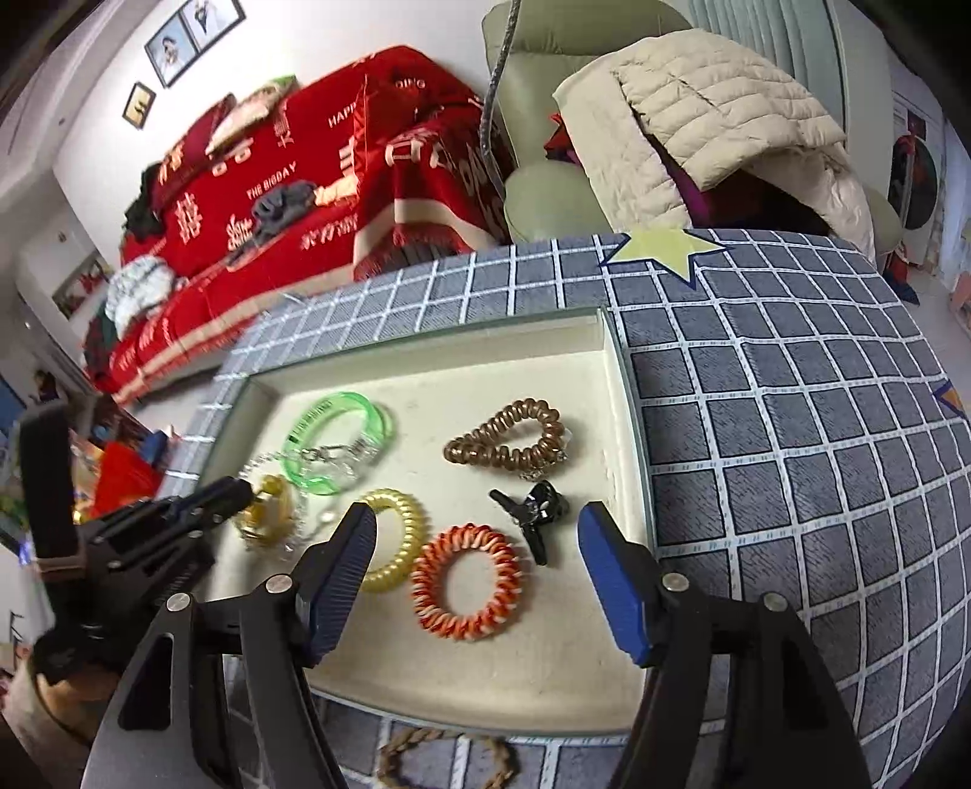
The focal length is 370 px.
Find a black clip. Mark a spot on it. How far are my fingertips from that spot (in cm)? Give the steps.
Where the fingertips would meet: at (478, 517), depth ~ 12.9 cm
Black clip: at (544, 505), depth ~ 16.2 cm
Forward = object depth - fingertip depth = 16.2 - 12.9 = 3.3 cm
Right of the fingertips ~ 3.0 cm
Down from the fingertips ~ 0.4 cm
Straight-line distance = sqrt(forward**2 + right**2 + down**2) = sqrt(3.3**2 + 3.0**2 + 0.4**2) = 4.5 cm
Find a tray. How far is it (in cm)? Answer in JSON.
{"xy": [554, 672], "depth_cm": 12.9}
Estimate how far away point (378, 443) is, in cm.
22.9
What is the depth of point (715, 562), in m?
0.135
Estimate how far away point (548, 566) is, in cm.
16.0
